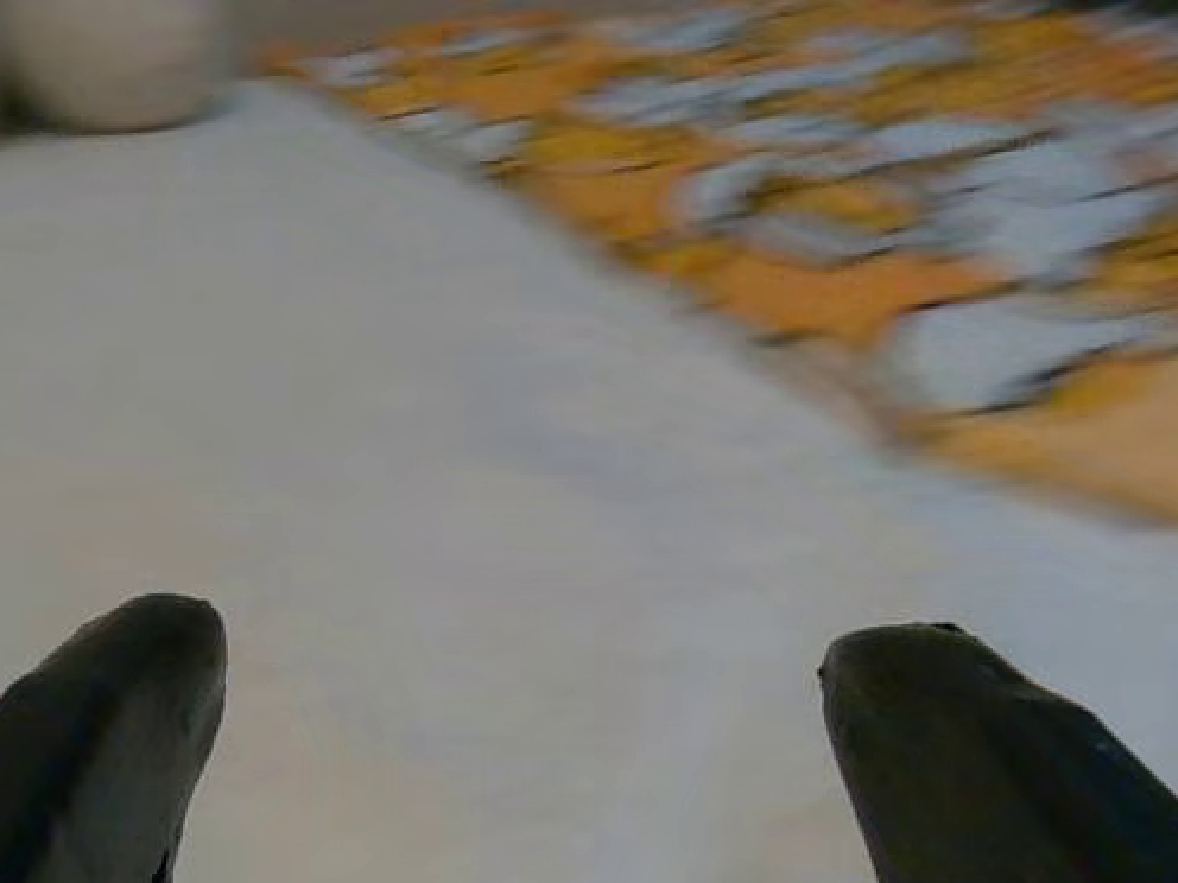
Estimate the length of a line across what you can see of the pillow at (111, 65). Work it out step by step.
Physical span ≈ 21.1 cm
Edge pixels: (10, 65), (231, 65)
Span in the image = 231 - 10 = 221 px
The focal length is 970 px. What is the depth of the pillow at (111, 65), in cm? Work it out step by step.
Depth = focal length × physical span / span in the image = 970 × 21.1 / 221 = 92.6 cm
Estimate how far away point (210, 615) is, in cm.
10.6
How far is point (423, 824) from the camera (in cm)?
30.0
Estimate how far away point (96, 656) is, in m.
0.084
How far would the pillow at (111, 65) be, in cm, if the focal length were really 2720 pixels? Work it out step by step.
Depth = focal length × physical span / span in the image = 2720 × 21.1 / 221 = 259.7 cm
